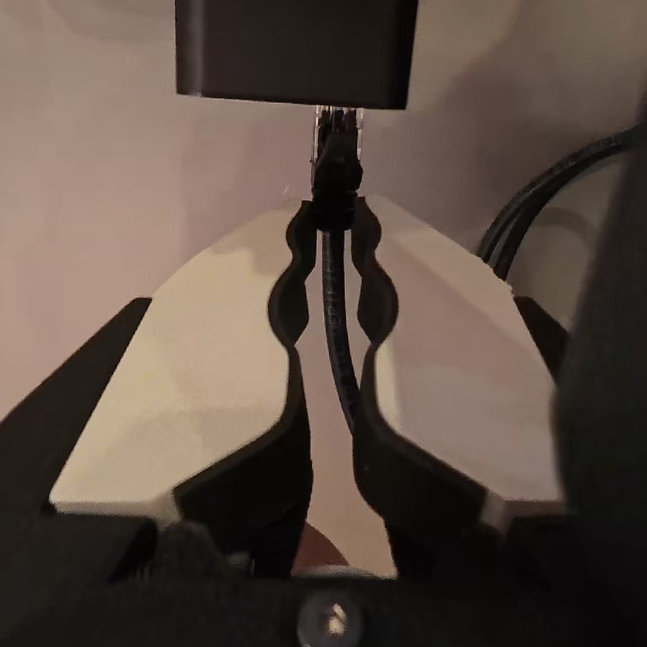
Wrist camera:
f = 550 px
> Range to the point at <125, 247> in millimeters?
251 mm
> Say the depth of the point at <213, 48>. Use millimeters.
106 mm
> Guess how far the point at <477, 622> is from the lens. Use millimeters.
53 mm
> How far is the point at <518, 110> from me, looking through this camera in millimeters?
214 mm
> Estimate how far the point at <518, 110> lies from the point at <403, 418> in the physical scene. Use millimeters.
186 mm
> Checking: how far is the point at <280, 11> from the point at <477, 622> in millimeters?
106 mm
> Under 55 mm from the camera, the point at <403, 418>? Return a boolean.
false
